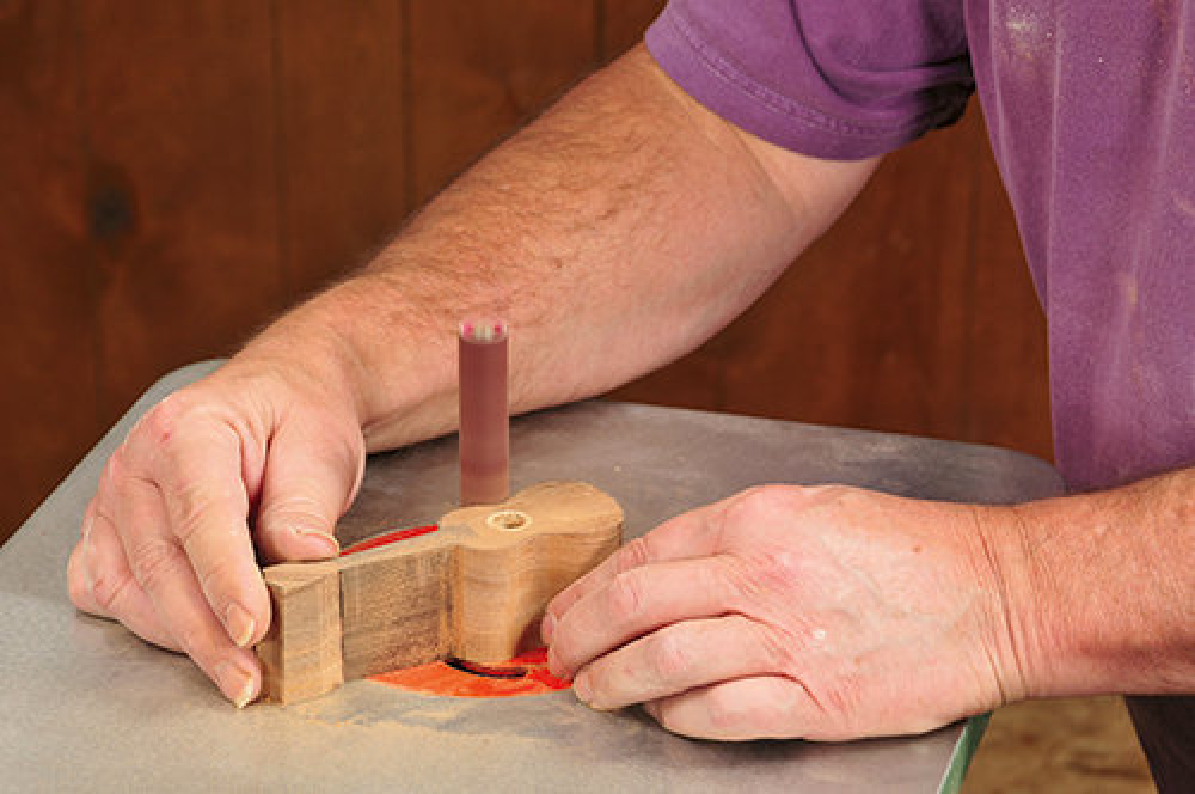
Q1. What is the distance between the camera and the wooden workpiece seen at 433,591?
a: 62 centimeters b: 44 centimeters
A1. a

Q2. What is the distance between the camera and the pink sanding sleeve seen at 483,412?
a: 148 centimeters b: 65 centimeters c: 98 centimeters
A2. b

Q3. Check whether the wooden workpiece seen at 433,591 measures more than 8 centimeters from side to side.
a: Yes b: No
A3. b

